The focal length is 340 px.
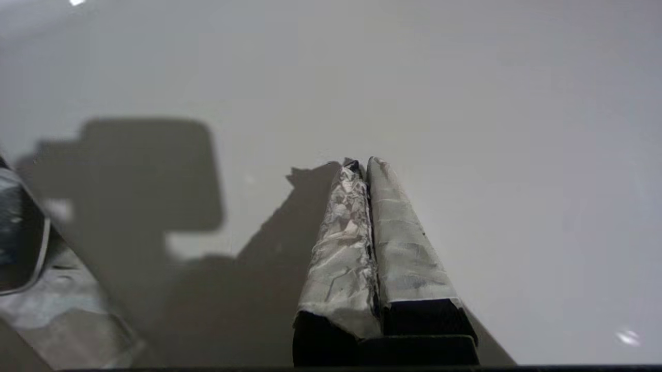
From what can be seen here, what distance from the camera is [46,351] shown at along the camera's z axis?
0.618m

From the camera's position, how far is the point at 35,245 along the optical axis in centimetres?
39.8

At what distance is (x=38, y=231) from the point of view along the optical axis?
400 millimetres

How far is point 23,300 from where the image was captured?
592 mm

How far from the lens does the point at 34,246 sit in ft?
1.306

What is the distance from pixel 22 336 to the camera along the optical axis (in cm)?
60.2

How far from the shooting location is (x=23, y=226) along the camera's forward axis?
1.313 ft
